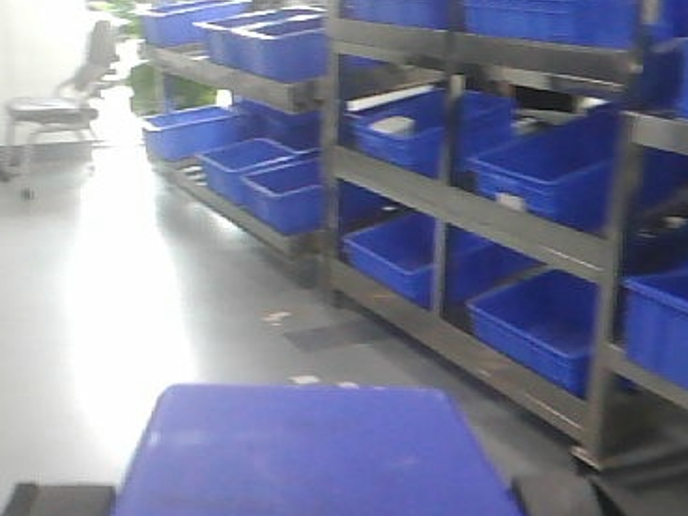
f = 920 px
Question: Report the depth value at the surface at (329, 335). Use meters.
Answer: 2.864 meters.

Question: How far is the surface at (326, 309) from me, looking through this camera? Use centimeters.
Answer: 307.6 centimeters.

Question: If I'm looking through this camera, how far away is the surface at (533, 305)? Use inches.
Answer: 95.7 inches.

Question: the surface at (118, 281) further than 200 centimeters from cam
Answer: Yes.

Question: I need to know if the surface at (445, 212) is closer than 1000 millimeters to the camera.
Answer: No.

